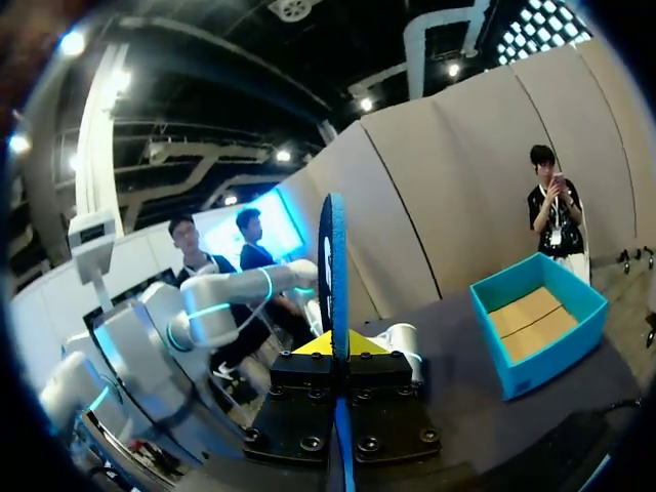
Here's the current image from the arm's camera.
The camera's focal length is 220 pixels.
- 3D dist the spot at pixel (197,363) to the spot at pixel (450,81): 6.6 meters
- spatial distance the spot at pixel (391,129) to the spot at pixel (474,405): 1.7 meters
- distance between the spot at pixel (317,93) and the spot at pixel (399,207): 4.7 meters
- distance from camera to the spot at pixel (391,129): 1.4 meters
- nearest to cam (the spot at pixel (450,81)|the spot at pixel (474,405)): the spot at pixel (474,405)
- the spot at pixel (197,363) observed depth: 0.6 meters
